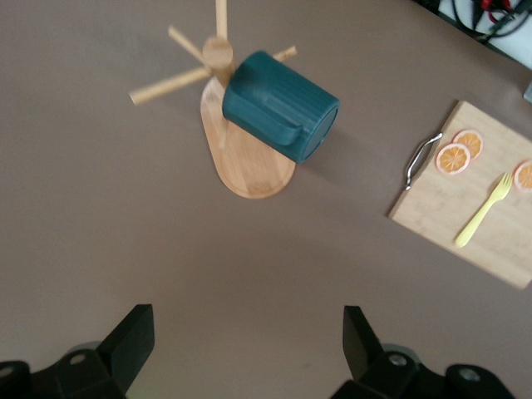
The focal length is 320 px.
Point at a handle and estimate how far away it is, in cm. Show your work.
Pixel: (462, 238)
Edge pixels: (457, 246), (492, 200)
Size in pixels = sqrt((492 - 457)^2 + (246 - 200)^2) = 58 px
Actual size: about 10.6 cm
Distance from the camera = focal length * actual size / size in pixels = 320 * 10.6 / 58 = 58.5 cm
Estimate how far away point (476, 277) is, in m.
0.647
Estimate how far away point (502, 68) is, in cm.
55.5
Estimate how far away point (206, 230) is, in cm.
58.9
